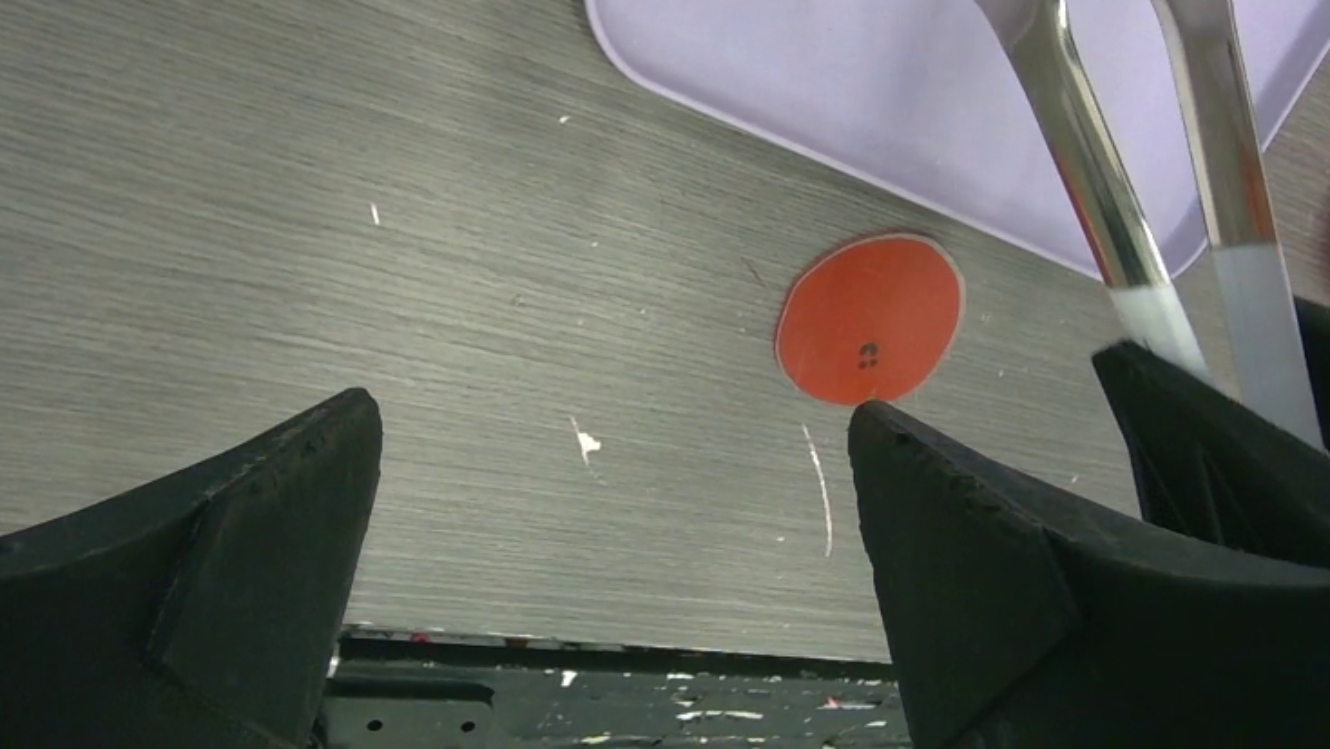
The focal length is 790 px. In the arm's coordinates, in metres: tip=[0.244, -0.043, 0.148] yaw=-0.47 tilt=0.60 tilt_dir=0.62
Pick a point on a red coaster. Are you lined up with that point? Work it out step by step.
Red coaster: pixel (876, 300)
Where the gripper would land, going straight down: (497, 240)
Error right in the image ≈ 0.155 m
Error up in the image ≈ -0.037 m
Image right, in the arm's axes = (cos(yaw), sin(yaw)) = (cos(-0.47), sin(-0.47)) = (0.892, -0.453)
Image up, in the arm's axes = (-sin(yaw), cos(yaw)) = (0.453, 0.892)
Move = error right × image right + error up × image up = 0.155 × (0.892, -0.453) + (-0.037) × (0.453, 0.892) = (0.121, -0.103) m
New position = tip + move = (0.244, -0.043) + (0.121, -0.103) = (0.365, -0.146) m
Length of the move = √(0.121² + (-0.103)²) = 0.159 m
Lined up (within 0.02 m)? 0.159 ≥ 0.02, so no
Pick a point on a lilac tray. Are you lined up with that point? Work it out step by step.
Lilac tray: pixel (780, 6)
Where the gripper would land, going straight down: (497, 240)
Error right in the image ≈ 0.098 m
Error up in the image ≈ 0.076 m
Image right, in the arm's axes = (cos(yaw), sin(yaw)) = (cos(-0.47), sin(-0.47)) = (0.892, -0.453)
Image up, in the arm's axes = (-sin(yaw), cos(yaw)) = (0.453, 0.892)
Move = error right × image right + error up × image up = 0.098 × (0.892, -0.453) + 0.076 × (0.453, 0.892) = (0.122, 0.023) m
New position = tip + move = (0.244, -0.043) + (0.122, 0.023) = (0.366, -0.020) m
Length of the move = √(0.122² + 0.023²) = 0.124 m
Lined up (within 0.02 m)? 0.124 ≥ 0.02, so no
